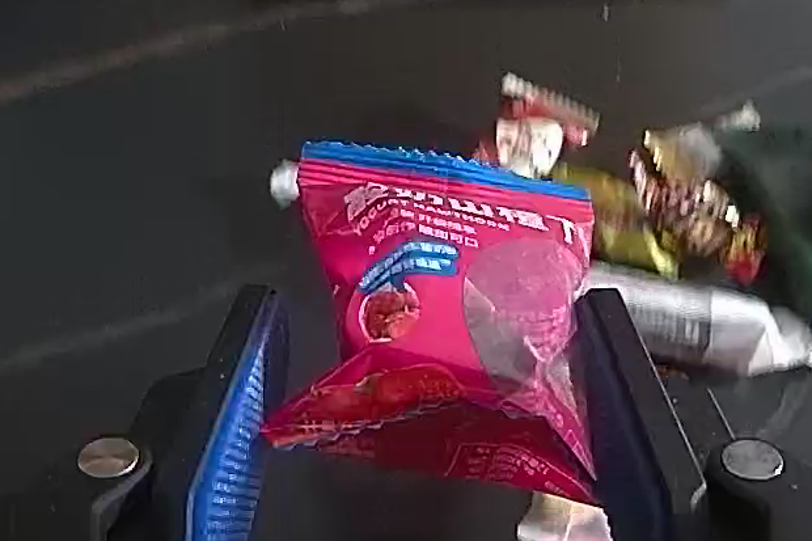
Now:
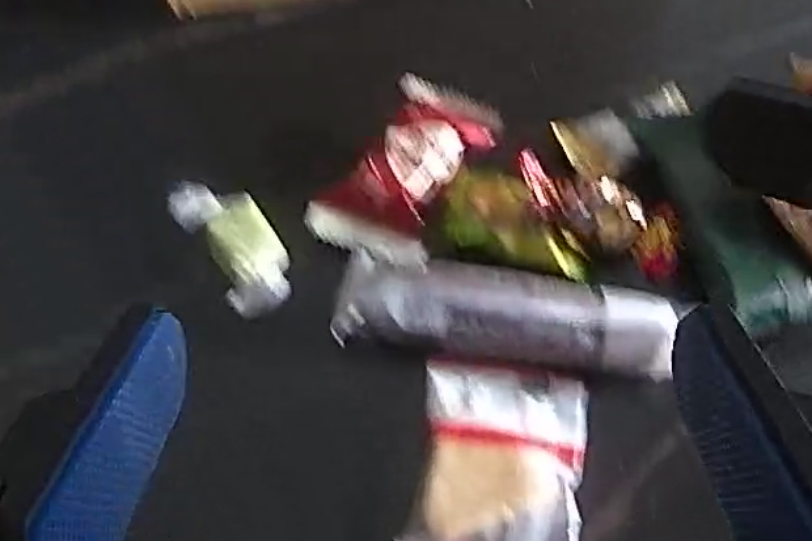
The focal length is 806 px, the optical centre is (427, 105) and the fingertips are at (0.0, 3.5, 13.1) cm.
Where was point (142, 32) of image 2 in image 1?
[219, 8]
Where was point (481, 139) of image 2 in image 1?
[578, 138]
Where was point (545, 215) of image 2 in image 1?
[647, 215]
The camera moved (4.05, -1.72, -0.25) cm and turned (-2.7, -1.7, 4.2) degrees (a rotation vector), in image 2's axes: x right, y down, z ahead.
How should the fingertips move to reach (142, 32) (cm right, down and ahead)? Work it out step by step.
In image 1: (219, 8)
Lens distortion: too large to triangulate
Estimated depth ≈ 31.2 cm
Right of the camera ≈ -11.6 cm
Down from the camera ≈ -3.0 cm
Offset = (right, down, depth) − fingertips = (-11.6, -3.0, 31.2) − (0.0, 3.5, 13.1) = (-11.6, -6.5, 18.1) cm
Would the fingertips close on that exact spot? no
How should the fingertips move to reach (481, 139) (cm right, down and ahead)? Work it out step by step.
In image 1: (578, 138)
Lens distortion: small
Without the rotation = (578, 138) rotated by (2.7, 1.7, -4.2) degrees = (603, 88)
Shift in x = 603 − 481 = 122 px
Pixels from centre = 603 − 427 = 176 px
Depth = (focal length × move right − pixels from centre × move ahead) ÷ shift = (806 × 4.05 − 176 × (-0.25)) ÷ 122 = (3264.3 − (-44)) ÷ 122 = 3308.3 ÷ 122 = 27.1 cm
Right of the camera = (x − centre x) × depth ÷ focal length = (481 − 427) × 27.1 ÷ 806 = 1.8 cm
Down from the camera = (y − centre y) × depth ÷ focal length = (139 − 105) × 27.1 ÷ 806 = 1.1 cm
Offset = (right, down, depth) − fingertips = (1.8, 1.1, 27.1) − (0.0, 3.5, 13.1) = (1.8, -2.4, 14.0) cm
Would the fingertips close on that exact spot? no
